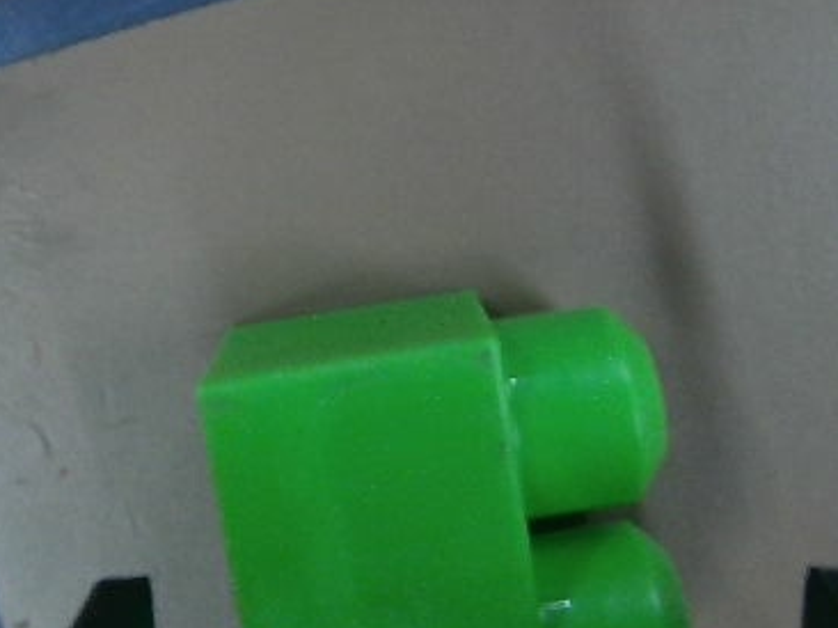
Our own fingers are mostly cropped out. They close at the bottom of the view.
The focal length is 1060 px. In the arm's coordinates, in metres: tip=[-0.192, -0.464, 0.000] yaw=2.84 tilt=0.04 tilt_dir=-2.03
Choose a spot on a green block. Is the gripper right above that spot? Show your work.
Green block: pixel (392, 441)
Where the gripper would land: (474, 604)
Error right in the picture: about -0.012 m
Error up in the picture: about 0.034 m
Picture right, in the arm's axes = (cos(yaw), sin(yaw)) = (cos(2.84), sin(2.84)) = (-0.955, 0.297)
Picture up, in the arm's axes = (-sin(yaw), cos(yaw)) = (-0.297, -0.955)
Move = error right * picture right + error up * picture up = -0.012 * (-0.955, 0.297) + 0.034 * (-0.297, -0.955) = (0.001, -0.036) m
Goal = tip + move = (-0.192, -0.464) + (0.001, -0.036) = (-0.191, -0.500) m
Distance to move = sqrt(0.001^2 + (-0.036)^2) = 0.036 m
Lined up (within 0.02 m)? 0.036 >= 0.02, so no
